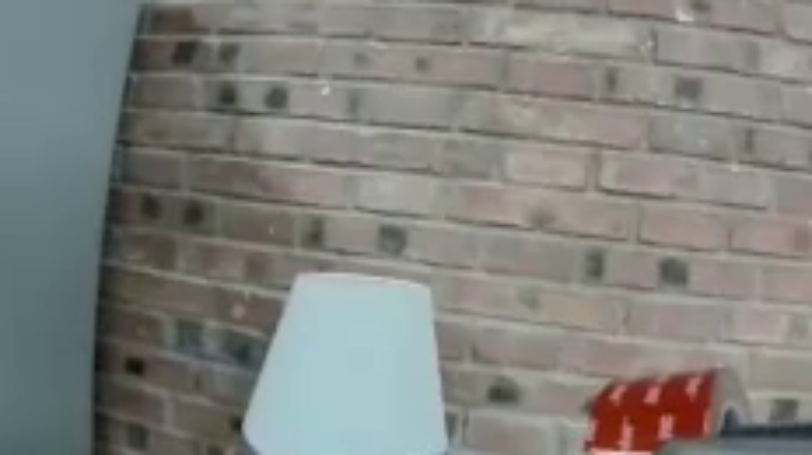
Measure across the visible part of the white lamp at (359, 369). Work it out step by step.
Real size: about 17.1 cm
Opposite edges: (261, 379), (436, 362)
Size in the image = sqrt((436 - 261)^2 + (379 - 362)^2) = 176 px
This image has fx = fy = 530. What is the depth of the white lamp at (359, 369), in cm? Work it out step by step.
Distance = focal length * real size / size in the image = 530 * 17.1 / 176 = 51.5 cm
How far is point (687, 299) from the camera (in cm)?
63.6
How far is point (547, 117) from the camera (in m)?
0.66
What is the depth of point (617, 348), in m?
0.64
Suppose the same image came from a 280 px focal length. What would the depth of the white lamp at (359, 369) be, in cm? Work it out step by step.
Distance = focal length * real size / size in the image = 280 * 17.1 / 176 = 27.2 cm
